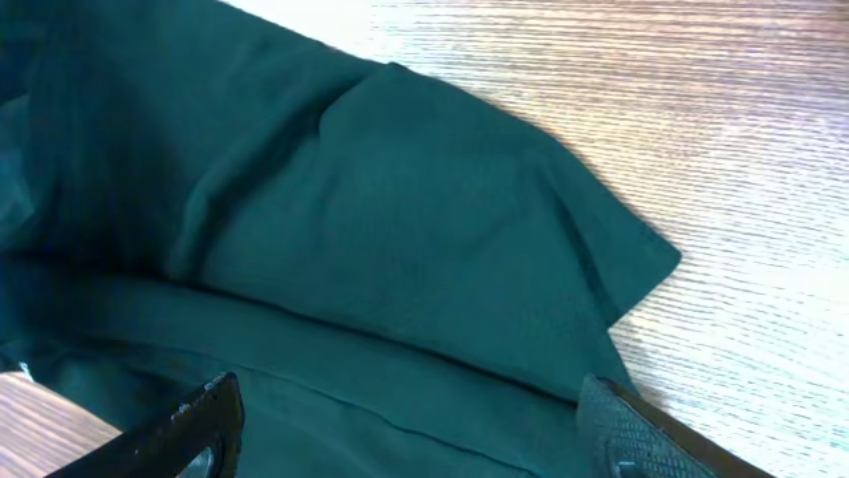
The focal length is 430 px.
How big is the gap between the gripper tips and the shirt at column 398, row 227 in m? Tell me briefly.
The distance from the fingertips to the shirt at column 398, row 227 is 0.131 metres.
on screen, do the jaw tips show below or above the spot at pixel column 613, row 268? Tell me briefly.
In the picture, the jaw tips are below the spot at pixel column 613, row 268.
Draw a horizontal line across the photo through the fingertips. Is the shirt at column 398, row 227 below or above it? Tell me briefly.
In the photo, the shirt at column 398, row 227 is above the fingertips.
